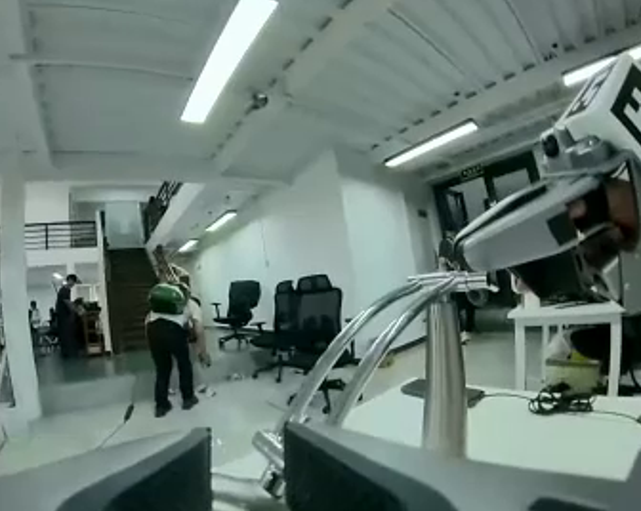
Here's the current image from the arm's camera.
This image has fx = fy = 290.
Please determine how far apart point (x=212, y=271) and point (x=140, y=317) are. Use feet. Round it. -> 6 ft
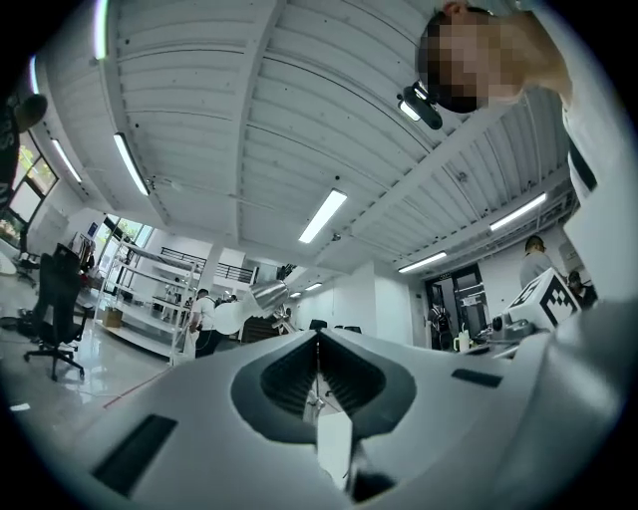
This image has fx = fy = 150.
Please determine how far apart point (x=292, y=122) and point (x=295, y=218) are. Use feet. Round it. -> 5 ft
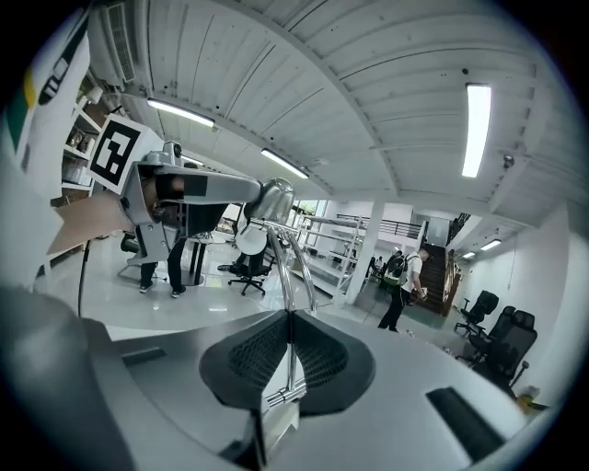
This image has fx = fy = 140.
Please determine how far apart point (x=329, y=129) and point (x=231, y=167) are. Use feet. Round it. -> 11 ft
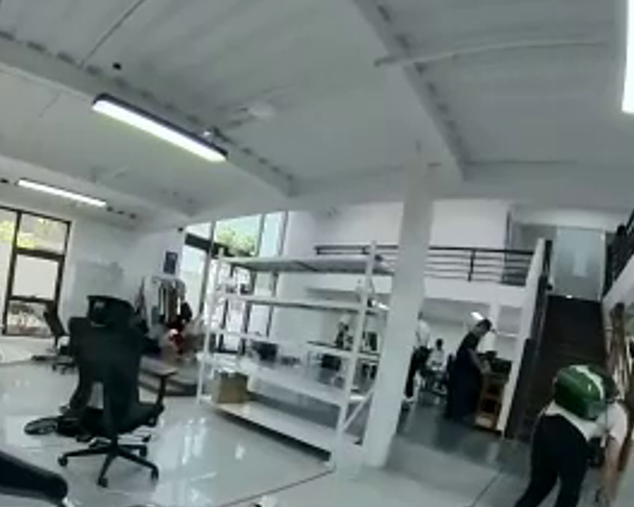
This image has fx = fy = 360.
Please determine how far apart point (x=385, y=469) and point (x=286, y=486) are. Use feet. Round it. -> 4 ft
